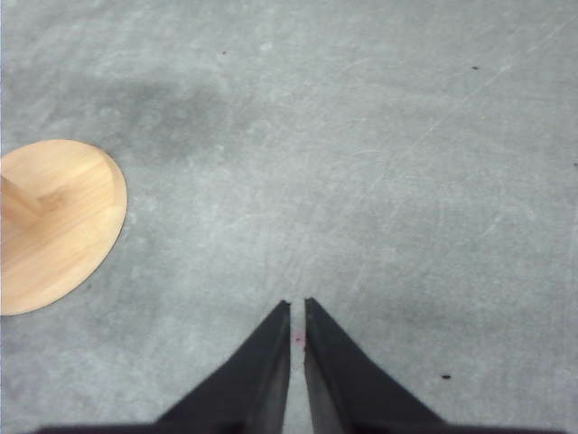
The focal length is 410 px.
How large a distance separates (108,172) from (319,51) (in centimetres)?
21.4

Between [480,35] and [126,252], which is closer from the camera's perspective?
[126,252]

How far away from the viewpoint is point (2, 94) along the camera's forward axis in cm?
41.3

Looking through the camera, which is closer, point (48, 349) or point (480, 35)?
point (48, 349)

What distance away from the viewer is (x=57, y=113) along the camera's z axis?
389 millimetres

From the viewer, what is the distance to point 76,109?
1.271 feet

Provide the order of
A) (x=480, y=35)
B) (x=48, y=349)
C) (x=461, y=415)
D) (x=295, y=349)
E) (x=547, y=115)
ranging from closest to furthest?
(x=461, y=415) → (x=295, y=349) → (x=48, y=349) → (x=547, y=115) → (x=480, y=35)

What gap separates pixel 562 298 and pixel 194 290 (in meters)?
0.238

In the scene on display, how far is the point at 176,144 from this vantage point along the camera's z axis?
1.151 ft

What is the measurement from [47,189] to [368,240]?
257 mm

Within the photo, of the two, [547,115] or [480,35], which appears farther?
[480,35]

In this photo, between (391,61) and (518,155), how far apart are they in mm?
135

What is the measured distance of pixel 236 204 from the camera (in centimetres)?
31.5

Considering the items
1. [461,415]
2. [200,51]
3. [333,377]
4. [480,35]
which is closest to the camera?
[333,377]

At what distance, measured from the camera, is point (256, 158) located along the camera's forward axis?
332 mm

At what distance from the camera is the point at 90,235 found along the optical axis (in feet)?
1.012

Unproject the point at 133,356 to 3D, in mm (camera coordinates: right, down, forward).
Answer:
(-109, 93, 272)

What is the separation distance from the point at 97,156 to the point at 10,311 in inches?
5.22

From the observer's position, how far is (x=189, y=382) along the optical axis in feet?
0.853

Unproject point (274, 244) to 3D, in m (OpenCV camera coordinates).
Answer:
(-0.016, 0.021, 0.295)

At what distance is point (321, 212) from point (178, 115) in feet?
0.539

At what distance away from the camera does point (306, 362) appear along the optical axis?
11.0 cm

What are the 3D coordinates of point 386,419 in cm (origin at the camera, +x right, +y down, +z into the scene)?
(1.5, 3.3, 6.7)
